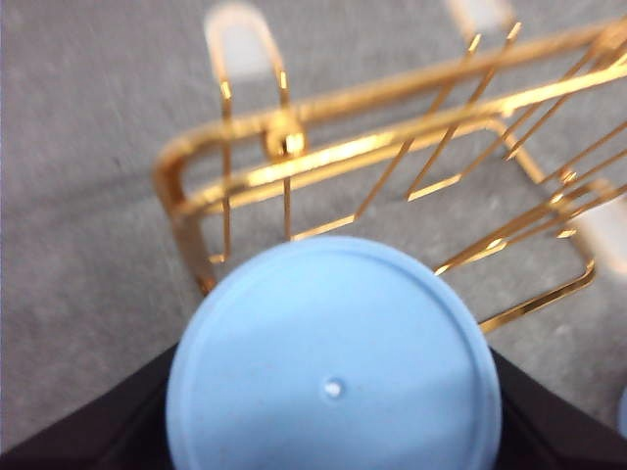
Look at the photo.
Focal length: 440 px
The distance between the camera and the spot at pixel [101, 447] comes out to 7.2 centimetres.
Taking depth into account, the spot at pixel [251, 81] and the spot at pixel [104, 416] are 26.3 centimetres apart.
From the lens, the spot at pixel [335, 54] is about 32.6 centimetres away.
The distance from the camera to the spot at pixel [251, 81] is 30.5 centimetres.
